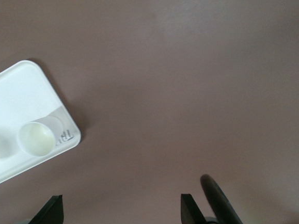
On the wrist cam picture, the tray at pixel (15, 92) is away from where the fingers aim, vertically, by 9.8 centimetres up.
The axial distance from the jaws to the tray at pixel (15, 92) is 30.4 centimetres.
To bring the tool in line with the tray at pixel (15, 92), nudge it left.
